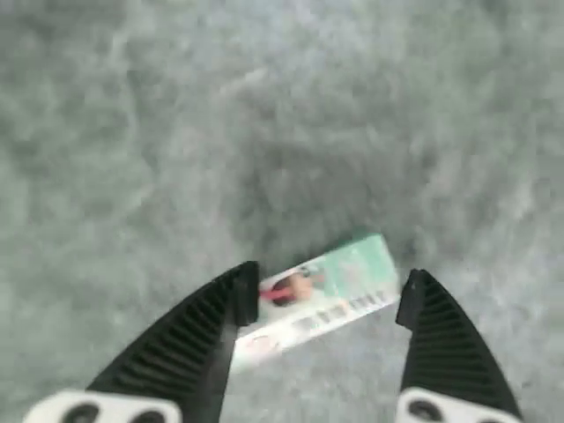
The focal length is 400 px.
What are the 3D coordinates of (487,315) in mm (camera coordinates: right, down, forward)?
(64, 34, 129)

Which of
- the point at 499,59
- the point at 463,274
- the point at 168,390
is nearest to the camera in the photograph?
the point at 168,390

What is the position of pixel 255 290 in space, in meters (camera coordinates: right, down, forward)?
(-0.010, 0.023, 0.115)

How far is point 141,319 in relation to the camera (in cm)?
12.8

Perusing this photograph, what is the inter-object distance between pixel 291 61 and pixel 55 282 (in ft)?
0.316

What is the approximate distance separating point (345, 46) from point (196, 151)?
46 mm

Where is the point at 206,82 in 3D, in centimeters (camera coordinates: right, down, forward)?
(-2.1, -3.3, 10.0)

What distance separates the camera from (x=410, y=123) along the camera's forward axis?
0.343ft

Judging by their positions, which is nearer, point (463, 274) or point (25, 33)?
point (25, 33)

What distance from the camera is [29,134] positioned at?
0.104 meters

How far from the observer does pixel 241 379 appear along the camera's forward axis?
0.139m

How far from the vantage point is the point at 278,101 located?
10.2 cm

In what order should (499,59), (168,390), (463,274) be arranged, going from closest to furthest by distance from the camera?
(168,390)
(499,59)
(463,274)

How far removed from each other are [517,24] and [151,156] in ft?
0.321

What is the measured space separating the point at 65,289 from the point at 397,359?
11.0 centimetres

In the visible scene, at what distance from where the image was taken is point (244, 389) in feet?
0.462

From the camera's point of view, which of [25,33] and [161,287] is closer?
[25,33]

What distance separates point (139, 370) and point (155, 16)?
0.262 feet

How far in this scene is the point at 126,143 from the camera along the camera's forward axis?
0.106 meters

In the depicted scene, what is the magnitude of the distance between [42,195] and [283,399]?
0.338ft

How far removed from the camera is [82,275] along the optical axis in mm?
121

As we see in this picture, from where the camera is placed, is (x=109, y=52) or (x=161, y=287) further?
(x=161, y=287)

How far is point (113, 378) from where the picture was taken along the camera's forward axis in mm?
80
